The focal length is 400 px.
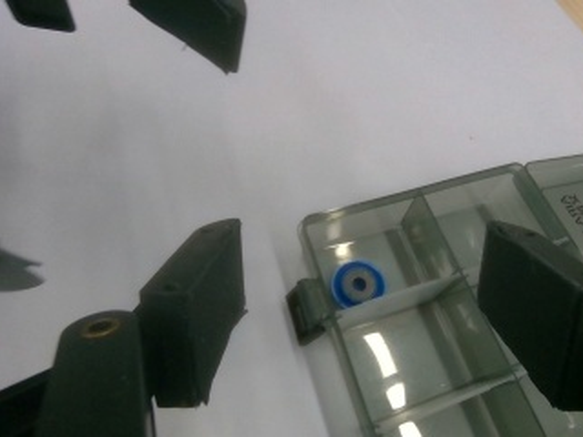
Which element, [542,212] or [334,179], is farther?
[334,179]

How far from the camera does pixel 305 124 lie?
27.1cm

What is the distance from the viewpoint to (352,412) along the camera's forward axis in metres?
0.188

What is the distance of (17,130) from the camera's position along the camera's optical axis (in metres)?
0.261

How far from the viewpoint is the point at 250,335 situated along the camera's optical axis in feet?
0.672

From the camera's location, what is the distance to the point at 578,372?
6.4 centimetres

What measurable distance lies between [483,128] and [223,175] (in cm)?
18.8

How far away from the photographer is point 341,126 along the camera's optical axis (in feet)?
0.892

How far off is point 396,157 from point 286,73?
0.339 feet

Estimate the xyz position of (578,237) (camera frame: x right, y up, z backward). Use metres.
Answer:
(0.178, -0.012, -0.229)

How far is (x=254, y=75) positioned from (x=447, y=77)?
14.8 cm

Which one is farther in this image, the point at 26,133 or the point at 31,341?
the point at 26,133

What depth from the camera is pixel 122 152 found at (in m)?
0.256

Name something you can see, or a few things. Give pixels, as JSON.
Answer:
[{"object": "blue ring", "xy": [359, 281]}]

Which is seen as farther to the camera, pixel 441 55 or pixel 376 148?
pixel 441 55

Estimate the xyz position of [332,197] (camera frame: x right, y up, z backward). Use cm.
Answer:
(2.6, 1.3, -24.5)

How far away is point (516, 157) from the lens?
0.265 m

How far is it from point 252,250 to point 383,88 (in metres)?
0.159
